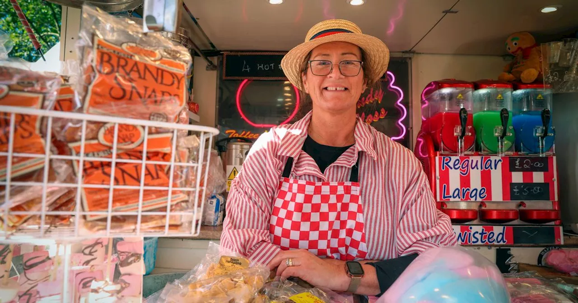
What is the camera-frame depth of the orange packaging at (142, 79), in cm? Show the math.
Edge pixels: (83, 71), (186, 84)
Real size parallel to the image plane ≈ 13.3 cm
Apparent size = √((186 − 83)² + (84 − 71)²) = 104 px
Focal length ≈ 350 px
Depth = focal length × real size / apparent size = 350 × 13.3 / 104 = 44.8 cm
